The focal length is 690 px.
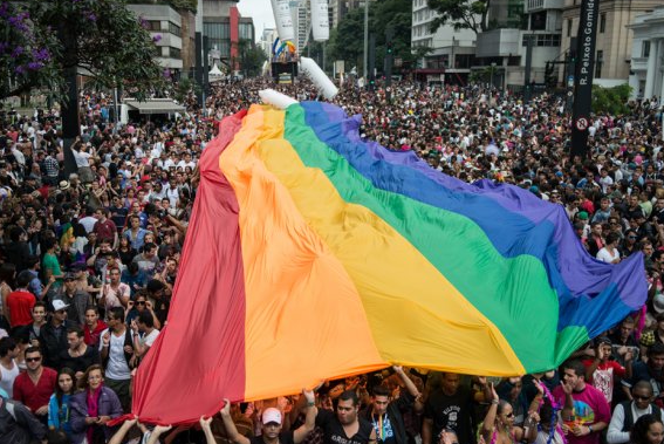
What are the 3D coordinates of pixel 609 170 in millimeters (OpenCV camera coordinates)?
(6215, -1154, 15437)

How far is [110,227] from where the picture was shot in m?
10.2

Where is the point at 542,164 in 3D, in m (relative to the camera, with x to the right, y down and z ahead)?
(5.17, -1.41, 16.90)

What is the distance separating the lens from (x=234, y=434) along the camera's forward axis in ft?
15.7

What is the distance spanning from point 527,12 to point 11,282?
6162 centimetres

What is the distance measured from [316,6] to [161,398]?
182 ft

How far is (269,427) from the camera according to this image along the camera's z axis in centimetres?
474

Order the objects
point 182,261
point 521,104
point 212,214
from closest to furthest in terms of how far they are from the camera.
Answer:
point 182,261 < point 212,214 < point 521,104

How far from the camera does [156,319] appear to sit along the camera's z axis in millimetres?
6887

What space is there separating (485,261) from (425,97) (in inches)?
1409

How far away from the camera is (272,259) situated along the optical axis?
6.99 meters

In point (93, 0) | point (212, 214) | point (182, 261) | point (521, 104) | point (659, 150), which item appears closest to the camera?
point (182, 261)

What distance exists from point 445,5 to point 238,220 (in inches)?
2078

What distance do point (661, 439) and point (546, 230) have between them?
13.0 ft

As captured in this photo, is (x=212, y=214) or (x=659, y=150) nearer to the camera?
(x=212, y=214)

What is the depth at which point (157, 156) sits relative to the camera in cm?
1891

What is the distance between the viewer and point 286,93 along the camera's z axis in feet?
167

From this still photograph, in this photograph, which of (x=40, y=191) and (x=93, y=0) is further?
(x=40, y=191)

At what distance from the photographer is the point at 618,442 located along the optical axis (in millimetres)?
5476

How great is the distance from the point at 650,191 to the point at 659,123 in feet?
49.9

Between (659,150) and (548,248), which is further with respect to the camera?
(659,150)

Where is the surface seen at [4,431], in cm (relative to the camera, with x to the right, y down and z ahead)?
(-248, 158, 518)

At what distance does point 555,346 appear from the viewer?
6336mm
